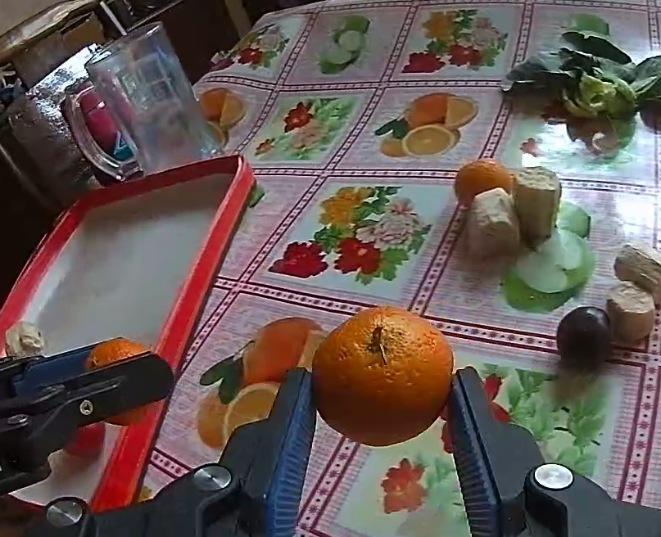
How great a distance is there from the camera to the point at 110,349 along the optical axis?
0.19 m

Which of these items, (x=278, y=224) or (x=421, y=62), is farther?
(x=421, y=62)

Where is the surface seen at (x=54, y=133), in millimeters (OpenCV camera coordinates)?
(-488, -228, 766)

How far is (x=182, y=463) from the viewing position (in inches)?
9.59

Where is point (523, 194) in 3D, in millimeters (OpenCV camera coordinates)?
(104, -40, 257)

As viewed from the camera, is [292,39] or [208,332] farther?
[292,39]

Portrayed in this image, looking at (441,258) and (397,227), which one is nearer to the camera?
(441,258)

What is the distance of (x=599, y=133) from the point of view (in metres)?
0.32

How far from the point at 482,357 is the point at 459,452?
14.1 cm

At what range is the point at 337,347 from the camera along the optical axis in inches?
4.61

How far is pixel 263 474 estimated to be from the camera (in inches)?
3.30

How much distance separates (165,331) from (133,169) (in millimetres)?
250

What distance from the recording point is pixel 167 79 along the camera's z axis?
1.318 ft

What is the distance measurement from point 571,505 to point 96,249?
17.87 inches

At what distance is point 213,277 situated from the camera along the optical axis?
0.35 meters

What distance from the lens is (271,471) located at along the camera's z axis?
84mm

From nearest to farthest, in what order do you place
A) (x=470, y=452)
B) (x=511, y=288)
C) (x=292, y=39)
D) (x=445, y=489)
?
(x=470, y=452)
(x=445, y=489)
(x=511, y=288)
(x=292, y=39)

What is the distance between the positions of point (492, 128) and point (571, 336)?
0.694ft

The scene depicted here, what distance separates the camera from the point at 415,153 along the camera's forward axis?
1.223 ft

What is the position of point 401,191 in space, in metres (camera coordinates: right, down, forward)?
(0.049, -0.053, 0.343)

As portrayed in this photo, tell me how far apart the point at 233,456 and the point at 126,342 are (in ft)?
0.41

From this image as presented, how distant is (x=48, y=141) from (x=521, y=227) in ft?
2.63

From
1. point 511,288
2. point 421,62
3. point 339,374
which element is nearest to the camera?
point 339,374
